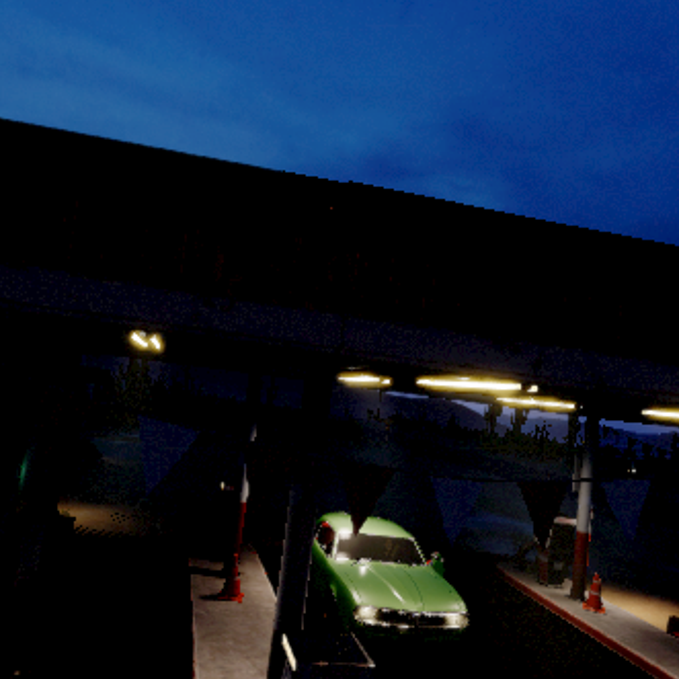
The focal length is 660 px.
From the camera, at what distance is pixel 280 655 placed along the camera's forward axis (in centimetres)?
607

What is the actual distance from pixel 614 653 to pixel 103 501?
43.2ft

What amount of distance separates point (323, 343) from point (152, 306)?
80 centimetres

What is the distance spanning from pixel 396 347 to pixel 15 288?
174cm

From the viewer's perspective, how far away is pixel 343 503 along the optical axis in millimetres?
23334

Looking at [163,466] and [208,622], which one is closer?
[163,466]

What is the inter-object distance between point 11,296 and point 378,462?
40.5 m

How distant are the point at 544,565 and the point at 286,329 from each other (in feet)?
44.9

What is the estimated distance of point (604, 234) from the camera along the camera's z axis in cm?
337

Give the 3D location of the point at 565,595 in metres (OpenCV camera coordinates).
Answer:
(4.71, 5.37, 14.17)

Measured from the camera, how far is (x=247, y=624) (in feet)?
32.6

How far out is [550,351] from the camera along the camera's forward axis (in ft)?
11.0

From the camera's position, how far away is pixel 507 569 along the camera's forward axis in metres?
15.9

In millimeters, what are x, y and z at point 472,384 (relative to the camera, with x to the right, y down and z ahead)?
(1518, 515, 7643)

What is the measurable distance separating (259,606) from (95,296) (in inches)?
362

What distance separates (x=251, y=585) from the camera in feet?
38.8

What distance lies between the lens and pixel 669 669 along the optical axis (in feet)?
35.0

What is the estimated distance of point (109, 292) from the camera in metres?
2.85

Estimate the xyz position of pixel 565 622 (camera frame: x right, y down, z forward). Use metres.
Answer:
(4.32, 5.44, 13.00)
